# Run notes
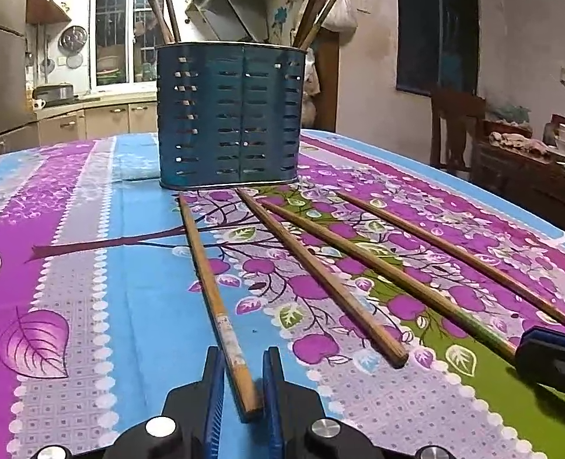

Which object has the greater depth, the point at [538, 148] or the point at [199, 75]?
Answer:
point at [538, 148]
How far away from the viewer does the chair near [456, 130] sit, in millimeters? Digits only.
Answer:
1882
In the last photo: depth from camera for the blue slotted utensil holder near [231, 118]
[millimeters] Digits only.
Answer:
320
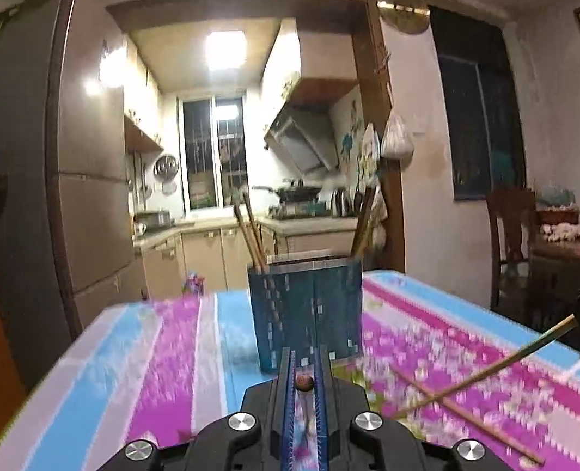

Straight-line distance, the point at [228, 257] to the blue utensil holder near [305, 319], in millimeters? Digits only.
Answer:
2923
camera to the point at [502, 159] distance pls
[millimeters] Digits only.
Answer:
1923
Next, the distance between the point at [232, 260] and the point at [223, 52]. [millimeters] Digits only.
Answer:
1988
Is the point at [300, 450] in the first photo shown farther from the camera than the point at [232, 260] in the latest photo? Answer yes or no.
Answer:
No.
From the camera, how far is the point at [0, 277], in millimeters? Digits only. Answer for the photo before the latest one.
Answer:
168
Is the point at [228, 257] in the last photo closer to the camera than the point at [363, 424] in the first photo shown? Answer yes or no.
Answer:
No.
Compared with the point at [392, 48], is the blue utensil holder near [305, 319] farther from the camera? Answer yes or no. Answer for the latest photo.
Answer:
No.
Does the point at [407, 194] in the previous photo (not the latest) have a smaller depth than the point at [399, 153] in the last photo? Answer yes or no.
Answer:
Yes.
